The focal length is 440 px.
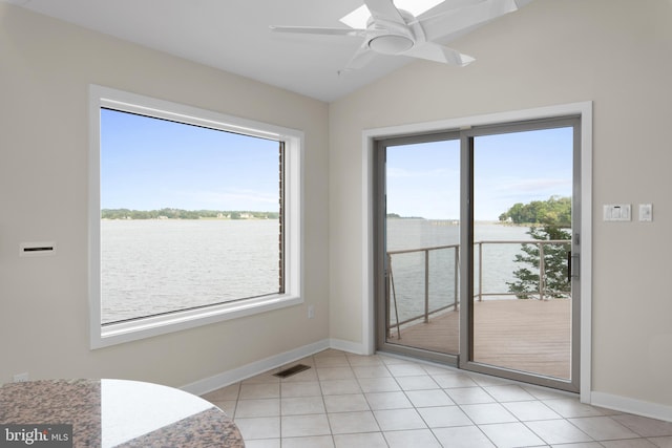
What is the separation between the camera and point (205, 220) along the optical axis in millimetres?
3688

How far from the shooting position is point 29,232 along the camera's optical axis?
2.49 meters

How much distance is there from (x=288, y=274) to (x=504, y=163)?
224 centimetres

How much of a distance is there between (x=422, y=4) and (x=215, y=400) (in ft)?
10.6

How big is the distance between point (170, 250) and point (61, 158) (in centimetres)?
105

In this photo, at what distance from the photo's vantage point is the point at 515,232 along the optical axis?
12.1ft

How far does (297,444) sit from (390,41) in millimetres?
2324

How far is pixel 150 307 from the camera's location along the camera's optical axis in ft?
10.7

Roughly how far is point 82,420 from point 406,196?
3705 mm

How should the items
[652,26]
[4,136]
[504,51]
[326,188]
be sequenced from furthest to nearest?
[326,188]
[504,51]
[652,26]
[4,136]

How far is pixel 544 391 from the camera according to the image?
11.2ft

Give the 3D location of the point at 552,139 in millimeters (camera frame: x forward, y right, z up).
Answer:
(3479, 1712, 671)

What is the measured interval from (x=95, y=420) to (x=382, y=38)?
196 cm

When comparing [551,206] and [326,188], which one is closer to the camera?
[551,206]

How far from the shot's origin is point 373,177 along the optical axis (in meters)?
4.43

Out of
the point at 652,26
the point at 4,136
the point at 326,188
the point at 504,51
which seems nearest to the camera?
the point at 4,136

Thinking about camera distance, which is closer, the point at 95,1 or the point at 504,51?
the point at 95,1

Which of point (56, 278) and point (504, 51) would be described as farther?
point (504, 51)

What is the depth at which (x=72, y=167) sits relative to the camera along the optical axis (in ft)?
8.78

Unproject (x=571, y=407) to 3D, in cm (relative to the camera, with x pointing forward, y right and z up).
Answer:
(314, 168, -131)

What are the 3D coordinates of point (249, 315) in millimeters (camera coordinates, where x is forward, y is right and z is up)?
(3801, -747, -788)

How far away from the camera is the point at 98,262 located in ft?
9.17

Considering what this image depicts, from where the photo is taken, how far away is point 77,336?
2.69 m
